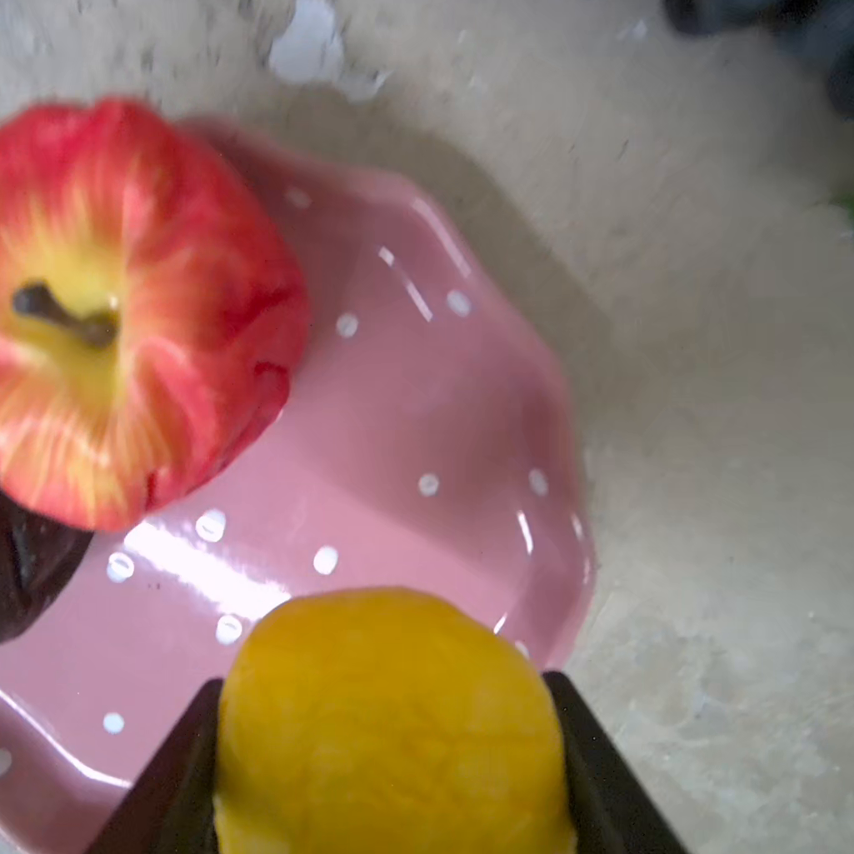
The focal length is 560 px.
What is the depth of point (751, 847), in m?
0.184
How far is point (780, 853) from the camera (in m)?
0.184
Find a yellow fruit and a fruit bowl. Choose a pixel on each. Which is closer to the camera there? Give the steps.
Yellow fruit: at (388, 766), depth ≈ 6.8 cm
Fruit bowl: at (411, 477), depth ≈ 15.5 cm
Comparison: 6.8 < 15.5
Closer to the camera: yellow fruit
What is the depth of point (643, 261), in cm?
15.6
